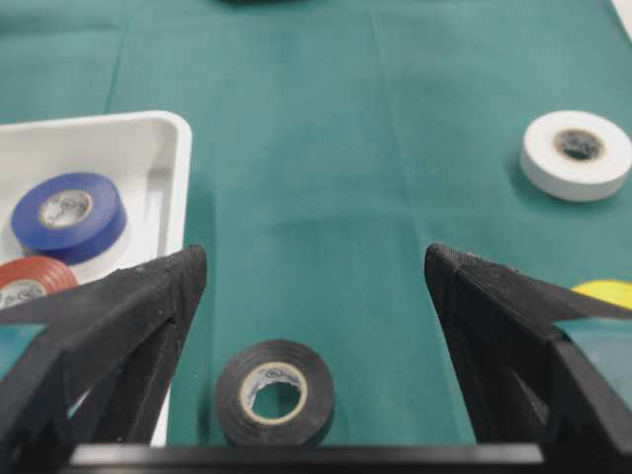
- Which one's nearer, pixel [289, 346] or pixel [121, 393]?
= pixel [121, 393]
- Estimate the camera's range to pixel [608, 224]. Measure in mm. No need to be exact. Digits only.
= 432
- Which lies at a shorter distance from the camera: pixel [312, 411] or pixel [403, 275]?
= pixel [312, 411]
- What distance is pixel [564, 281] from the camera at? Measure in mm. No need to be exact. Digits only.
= 405
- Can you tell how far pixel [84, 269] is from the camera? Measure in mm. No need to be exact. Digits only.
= 434
